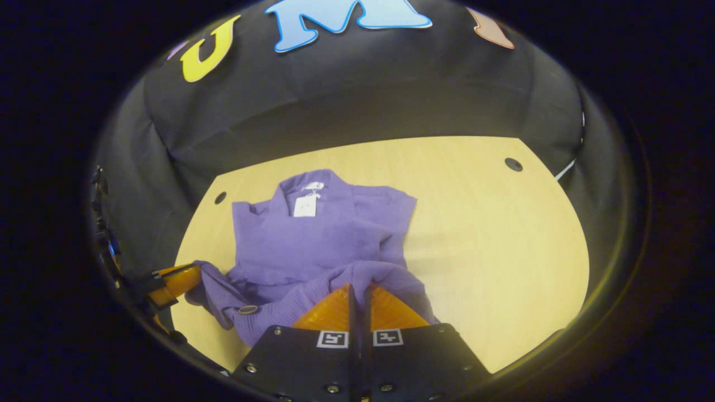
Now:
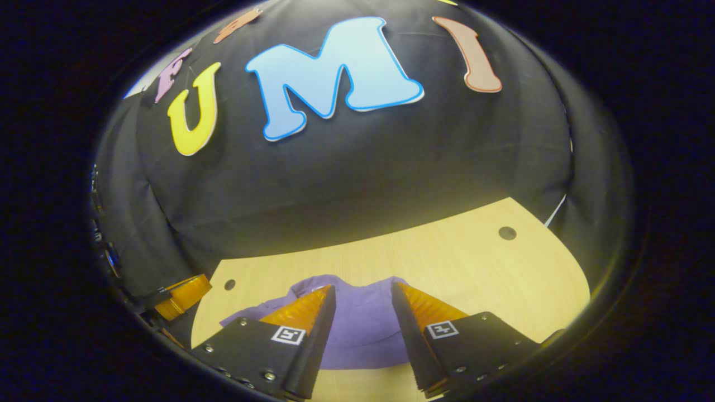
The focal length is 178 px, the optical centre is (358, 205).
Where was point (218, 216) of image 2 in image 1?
[219, 130]
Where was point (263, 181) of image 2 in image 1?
[269, 86]
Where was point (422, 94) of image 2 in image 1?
[430, 24]
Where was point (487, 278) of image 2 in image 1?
[490, 197]
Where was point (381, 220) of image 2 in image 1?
[383, 127]
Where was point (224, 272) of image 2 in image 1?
[216, 188]
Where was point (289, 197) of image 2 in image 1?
[292, 100]
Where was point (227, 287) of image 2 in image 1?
[217, 201]
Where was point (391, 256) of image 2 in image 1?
[389, 161]
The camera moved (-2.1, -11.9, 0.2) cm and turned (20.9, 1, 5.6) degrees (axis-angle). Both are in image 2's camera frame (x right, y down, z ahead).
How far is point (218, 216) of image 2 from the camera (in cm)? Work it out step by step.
In image 1: (219, 130)
Lens distortion: too large to triangulate
Estimated depth ≈ 46.8 cm
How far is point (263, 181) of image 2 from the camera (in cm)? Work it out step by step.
In image 1: (269, 86)
Lens distortion: too large to triangulate
Estimated depth ≈ 40.9 cm
